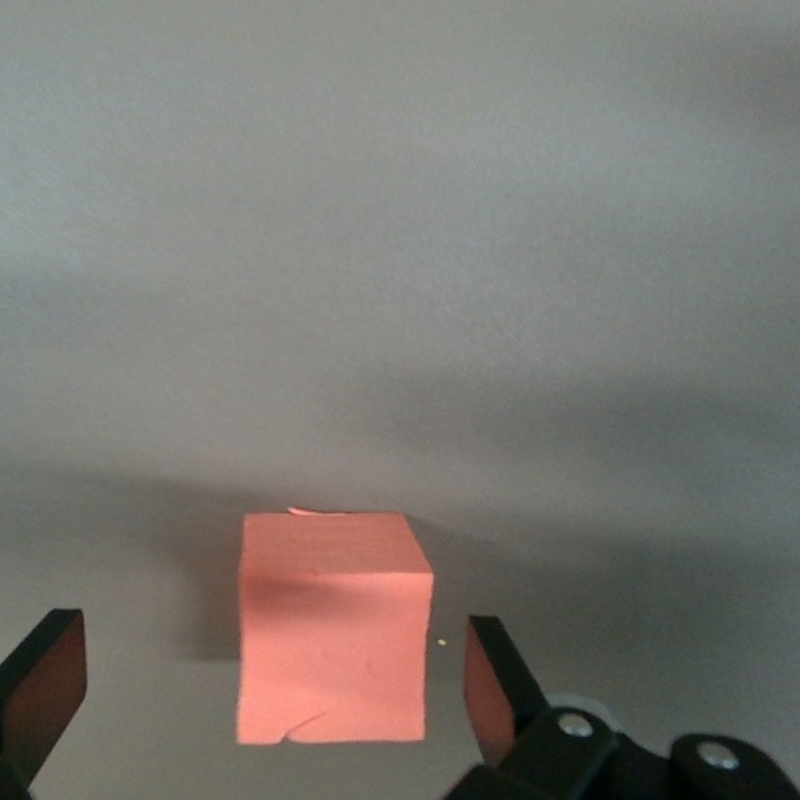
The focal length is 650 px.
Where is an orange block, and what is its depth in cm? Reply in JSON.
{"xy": [335, 584], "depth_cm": 19.6}
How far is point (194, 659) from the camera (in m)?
0.260
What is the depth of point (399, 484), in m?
0.253
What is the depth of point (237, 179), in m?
0.232
